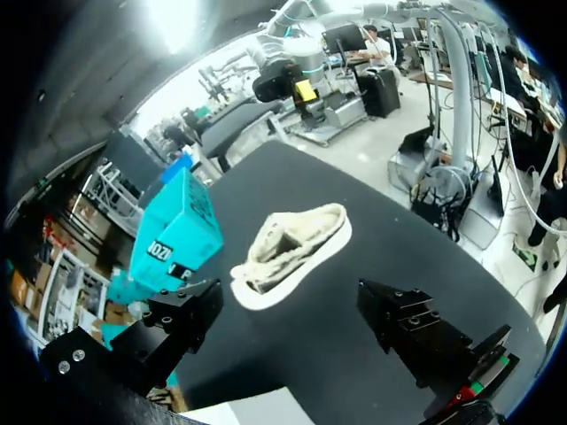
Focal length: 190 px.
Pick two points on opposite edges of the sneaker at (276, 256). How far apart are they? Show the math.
Actual size ≈ 25.7 cm
Edges: (234, 294), (338, 203)
Size in pixels = √((338 - 234)² + (294 - 203)²) = 138 px
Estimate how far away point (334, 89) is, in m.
1.68
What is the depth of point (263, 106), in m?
1.37
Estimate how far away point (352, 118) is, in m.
1.80
